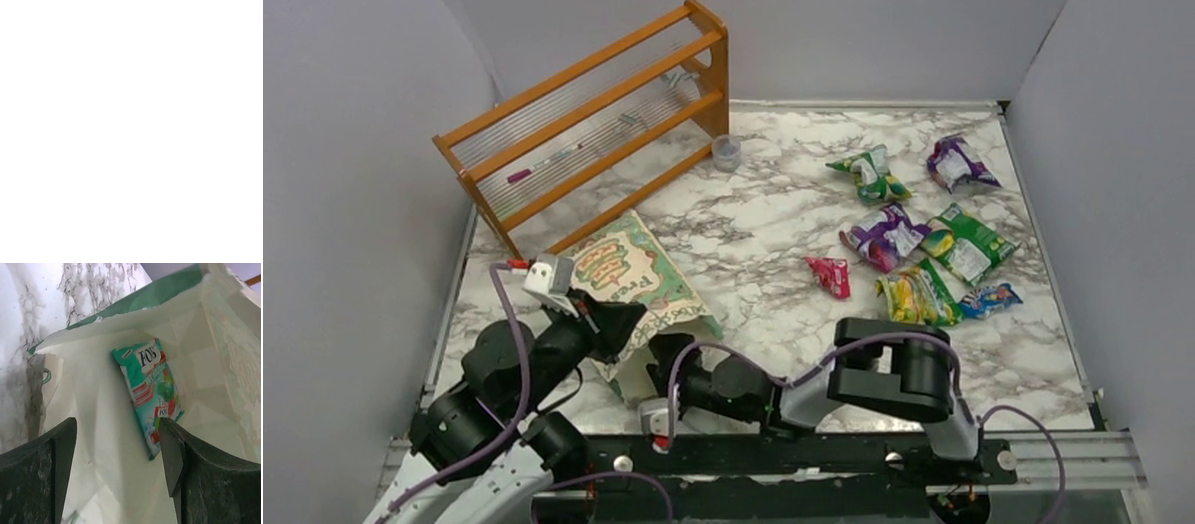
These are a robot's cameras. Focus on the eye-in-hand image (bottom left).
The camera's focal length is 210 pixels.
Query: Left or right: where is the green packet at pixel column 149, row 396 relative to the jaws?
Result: right
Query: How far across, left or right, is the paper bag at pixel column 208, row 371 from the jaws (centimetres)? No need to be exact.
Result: right: 14cm
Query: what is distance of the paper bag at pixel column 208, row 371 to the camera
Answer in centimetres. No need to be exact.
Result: 33cm
